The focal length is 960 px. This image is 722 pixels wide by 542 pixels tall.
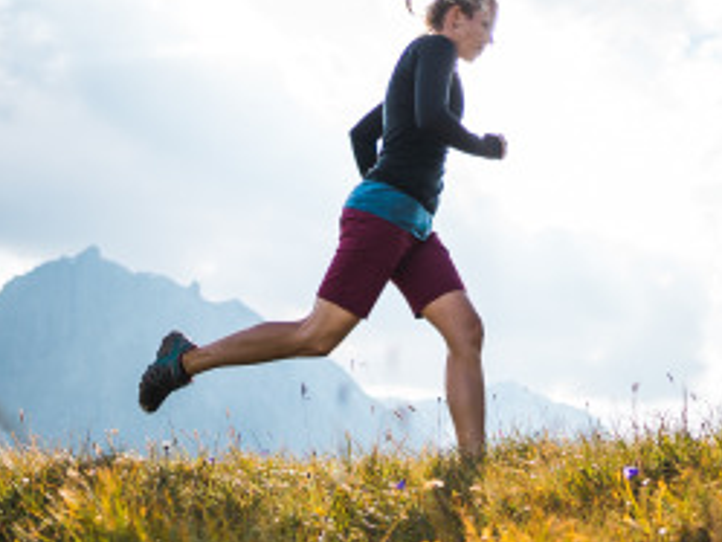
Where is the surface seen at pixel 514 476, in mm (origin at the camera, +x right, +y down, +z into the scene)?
(748, 993, 4579)

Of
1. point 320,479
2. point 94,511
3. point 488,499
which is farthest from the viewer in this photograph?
point 320,479

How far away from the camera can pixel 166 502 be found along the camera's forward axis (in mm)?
4261

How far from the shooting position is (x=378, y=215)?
5.52 metres

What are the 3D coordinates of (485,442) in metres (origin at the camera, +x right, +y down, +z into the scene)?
(0.76, 1.02, 5.69)

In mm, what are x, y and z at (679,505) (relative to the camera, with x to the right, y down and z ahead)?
(1152, 850, 3348)

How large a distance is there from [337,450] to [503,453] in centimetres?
117

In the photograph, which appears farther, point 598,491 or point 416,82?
point 416,82

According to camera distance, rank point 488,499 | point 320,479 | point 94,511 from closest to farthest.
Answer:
point 94,511
point 488,499
point 320,479

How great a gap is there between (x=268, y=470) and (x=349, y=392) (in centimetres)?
177

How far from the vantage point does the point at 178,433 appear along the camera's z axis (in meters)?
6.33

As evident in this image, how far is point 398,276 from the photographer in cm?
584

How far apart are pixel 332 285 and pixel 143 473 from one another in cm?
142

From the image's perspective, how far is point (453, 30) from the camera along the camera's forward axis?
5910mm

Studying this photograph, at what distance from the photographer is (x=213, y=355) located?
5.87 meters

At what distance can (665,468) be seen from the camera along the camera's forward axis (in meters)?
4.47

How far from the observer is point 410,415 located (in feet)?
20.8

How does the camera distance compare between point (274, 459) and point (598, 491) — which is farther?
point (274, 459)

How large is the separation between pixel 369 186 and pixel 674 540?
3.04 m

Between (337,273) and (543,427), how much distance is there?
165 cm

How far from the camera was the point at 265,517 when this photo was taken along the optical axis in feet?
13.8

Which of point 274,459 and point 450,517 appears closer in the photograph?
point 450,517

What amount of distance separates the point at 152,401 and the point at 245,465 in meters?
0.87
